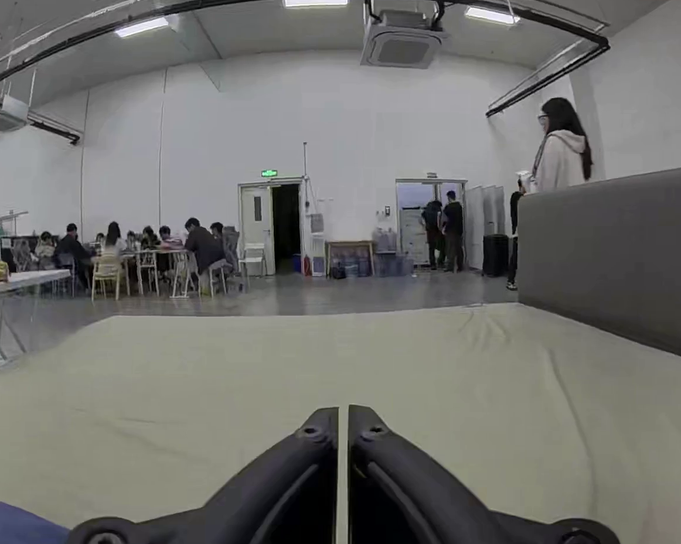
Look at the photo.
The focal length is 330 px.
Query: does the camera sit more than 13m from the surface at <150, 106>
Result: no
Query: Report the depth value at the surface at <402, 66>. Give it in metres. Reply in plain English.
Result: Looking through the camera, the surface at <402, 66> is about 4.20m away.
Query: Please determine how far apart the surface at <150, 106> and the surface at <104, 139> are. Give it in metres. Reply in plain English.
Result: As the crow flies, the surface at <150, 106> to the surface at <104, 139> is 1.53m.
Query: How far off is the surface at <143, 105> from the surface at <402, 66>? Give it in metres. Reply in plain English.
Result: As the crow flies, the surface at <402, 66> to the surface at <143, 105> is 6.35m.
